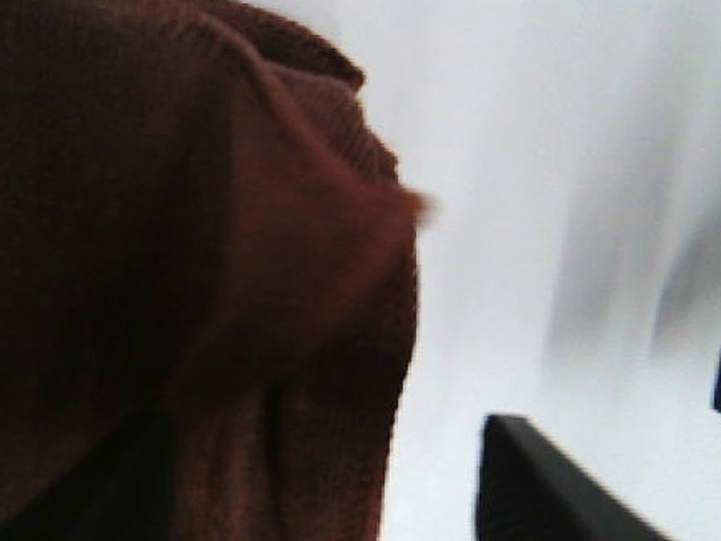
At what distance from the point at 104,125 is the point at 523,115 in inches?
5.13

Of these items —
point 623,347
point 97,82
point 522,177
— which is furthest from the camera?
point 623,347

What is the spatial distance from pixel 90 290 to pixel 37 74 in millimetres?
34

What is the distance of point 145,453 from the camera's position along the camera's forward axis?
0.334 feet

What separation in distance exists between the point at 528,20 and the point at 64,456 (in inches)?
6.13

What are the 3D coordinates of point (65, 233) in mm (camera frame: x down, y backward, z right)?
(-6, -124, -45)

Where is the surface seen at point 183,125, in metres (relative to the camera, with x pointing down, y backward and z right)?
(-0.023, -0.129, -0.028)

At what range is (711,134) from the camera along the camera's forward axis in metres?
0.289

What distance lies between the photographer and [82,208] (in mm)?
124

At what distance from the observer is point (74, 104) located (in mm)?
120

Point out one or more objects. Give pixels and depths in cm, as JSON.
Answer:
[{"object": "folded layers", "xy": [50, 262], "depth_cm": 12.3}]

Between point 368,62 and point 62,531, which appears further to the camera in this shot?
point 368,62

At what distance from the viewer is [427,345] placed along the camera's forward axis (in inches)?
8.45

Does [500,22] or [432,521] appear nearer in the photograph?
[500,22]

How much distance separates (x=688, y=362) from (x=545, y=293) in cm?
9.8

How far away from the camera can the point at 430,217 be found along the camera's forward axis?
0.651ft

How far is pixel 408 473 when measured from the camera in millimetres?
221

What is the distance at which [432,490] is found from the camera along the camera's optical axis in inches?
9.02
